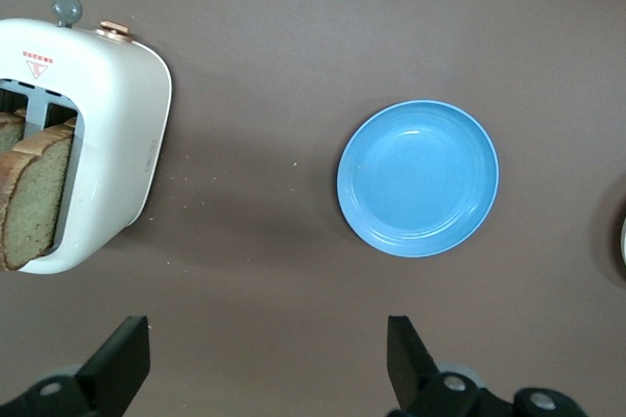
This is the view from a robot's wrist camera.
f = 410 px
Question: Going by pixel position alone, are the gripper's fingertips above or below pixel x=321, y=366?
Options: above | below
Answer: above

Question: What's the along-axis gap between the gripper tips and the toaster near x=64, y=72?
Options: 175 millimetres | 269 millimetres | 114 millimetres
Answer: 175 millimetres

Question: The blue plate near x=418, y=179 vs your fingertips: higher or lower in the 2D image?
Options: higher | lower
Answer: higher

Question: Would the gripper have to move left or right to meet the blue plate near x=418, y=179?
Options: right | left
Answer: right

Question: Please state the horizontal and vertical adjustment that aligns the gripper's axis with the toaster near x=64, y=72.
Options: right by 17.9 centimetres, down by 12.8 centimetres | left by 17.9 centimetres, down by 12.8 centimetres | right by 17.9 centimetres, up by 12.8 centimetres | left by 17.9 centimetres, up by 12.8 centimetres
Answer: left by 17.9 centimetres, up by 12.8 centimetres

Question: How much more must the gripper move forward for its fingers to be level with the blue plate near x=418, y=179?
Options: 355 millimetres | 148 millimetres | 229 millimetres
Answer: 355 millimetres

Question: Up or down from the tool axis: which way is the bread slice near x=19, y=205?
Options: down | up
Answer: up

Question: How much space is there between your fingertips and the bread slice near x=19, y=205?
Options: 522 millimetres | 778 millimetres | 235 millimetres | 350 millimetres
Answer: 235 millimetres

